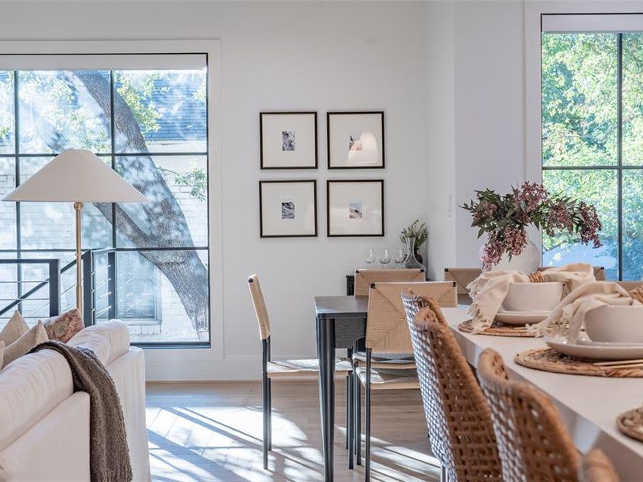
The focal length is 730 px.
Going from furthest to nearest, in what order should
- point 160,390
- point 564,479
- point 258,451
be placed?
1. point 160,390
2. point 258,451
3. point 564,479

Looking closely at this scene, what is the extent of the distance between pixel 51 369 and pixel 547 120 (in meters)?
3.88

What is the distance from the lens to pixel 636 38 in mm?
5063

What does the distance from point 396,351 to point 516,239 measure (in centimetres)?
75

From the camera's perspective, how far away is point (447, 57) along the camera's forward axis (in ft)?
16.3

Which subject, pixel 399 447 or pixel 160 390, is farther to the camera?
pixel 160 390

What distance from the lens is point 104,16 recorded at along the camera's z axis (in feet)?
18.9

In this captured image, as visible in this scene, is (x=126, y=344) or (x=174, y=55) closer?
(x=126, y=344)

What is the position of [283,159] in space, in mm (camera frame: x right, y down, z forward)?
(-306, -653, 5815)

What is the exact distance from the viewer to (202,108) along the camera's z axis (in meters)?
5.87

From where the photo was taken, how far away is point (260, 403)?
5.02 m

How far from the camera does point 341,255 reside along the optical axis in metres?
5.84

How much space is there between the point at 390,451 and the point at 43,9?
433cm

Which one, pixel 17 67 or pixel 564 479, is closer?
pixel 564 479

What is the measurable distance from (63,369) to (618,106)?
4.25 metres

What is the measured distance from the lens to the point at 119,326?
3.05 meters

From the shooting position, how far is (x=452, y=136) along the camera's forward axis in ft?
15.8

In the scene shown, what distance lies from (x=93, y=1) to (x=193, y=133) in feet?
4.24

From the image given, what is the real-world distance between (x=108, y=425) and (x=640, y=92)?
4294mm

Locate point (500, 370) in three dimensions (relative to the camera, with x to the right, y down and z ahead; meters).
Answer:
(0.26, 0.19, 1.07)

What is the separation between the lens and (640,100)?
5087mm

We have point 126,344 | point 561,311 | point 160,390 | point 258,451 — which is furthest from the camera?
point 160,390

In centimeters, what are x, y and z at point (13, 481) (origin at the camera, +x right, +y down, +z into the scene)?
(-72, 56, 169)
